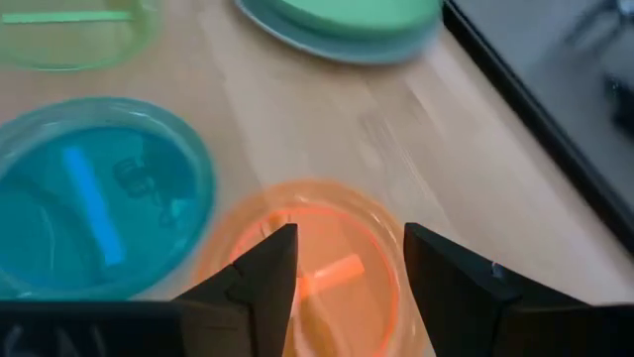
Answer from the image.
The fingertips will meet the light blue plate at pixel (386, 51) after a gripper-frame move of 2.4 in to the right, 2.6 in up and 10.5 in forward.
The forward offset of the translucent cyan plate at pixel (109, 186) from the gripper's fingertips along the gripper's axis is 4.5 in.
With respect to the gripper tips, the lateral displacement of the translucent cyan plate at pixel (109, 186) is 6.2 in to the left.
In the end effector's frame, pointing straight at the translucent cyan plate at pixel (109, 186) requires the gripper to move down.
